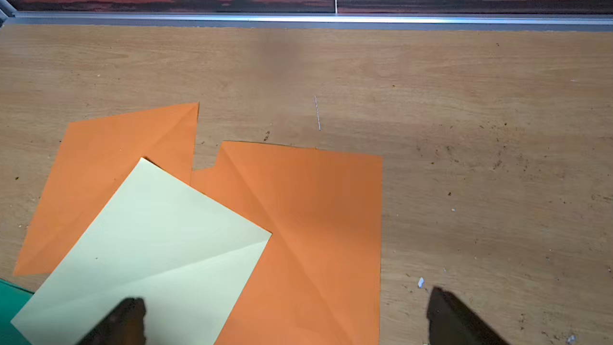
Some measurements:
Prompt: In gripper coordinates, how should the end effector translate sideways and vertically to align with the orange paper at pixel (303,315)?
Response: 20 mm to the right and 177 mm down

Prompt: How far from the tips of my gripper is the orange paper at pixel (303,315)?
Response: roughly 217 mm

